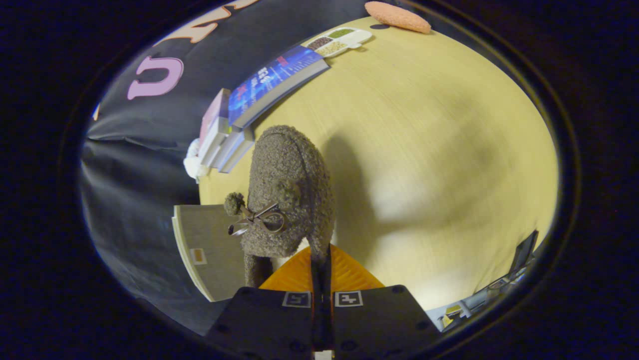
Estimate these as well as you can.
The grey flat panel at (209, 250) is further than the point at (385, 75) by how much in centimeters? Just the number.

7.1

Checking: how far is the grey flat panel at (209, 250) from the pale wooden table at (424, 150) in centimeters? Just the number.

43.9

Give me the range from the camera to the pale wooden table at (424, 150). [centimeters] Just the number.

17.1

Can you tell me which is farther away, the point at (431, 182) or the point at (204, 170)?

point at (204, 170)

